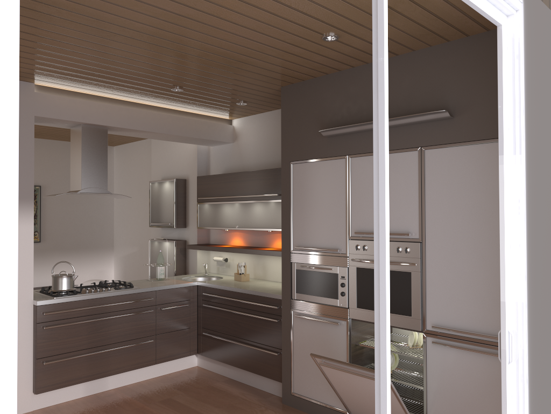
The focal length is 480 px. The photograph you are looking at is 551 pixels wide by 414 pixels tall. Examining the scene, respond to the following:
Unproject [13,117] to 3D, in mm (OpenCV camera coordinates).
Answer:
(-395, -135, 721)

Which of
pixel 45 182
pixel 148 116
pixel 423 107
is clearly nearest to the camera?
pixel 423 107

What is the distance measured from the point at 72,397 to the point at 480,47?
4.18m

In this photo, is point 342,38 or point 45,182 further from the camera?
point 45,182

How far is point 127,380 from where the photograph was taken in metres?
4.52

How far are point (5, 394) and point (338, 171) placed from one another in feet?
10.3

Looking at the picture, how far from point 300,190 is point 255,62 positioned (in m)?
1.09

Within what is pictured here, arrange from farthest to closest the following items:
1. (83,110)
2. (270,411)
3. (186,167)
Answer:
(186,167)
(83,110)
(270,411)

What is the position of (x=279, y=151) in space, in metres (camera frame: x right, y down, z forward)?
(0.04, -0.57, 4.96)

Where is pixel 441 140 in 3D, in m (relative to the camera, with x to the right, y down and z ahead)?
(1.07, -0.43, 3.08)

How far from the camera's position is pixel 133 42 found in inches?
120

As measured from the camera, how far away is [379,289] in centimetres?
147

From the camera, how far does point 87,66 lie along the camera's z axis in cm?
352

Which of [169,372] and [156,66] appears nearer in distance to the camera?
[156,66]

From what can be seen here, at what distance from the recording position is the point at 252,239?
5236mm

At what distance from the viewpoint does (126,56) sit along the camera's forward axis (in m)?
3.32

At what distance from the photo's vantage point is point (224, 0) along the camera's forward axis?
2.46 metres

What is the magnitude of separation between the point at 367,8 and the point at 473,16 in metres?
0.62

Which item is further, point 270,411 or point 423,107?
point 270,411

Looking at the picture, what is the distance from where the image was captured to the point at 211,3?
8.16 feet

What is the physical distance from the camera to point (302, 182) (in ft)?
12.9

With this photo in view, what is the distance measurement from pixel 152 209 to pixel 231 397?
2.81 metres

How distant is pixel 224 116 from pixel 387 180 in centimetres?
405
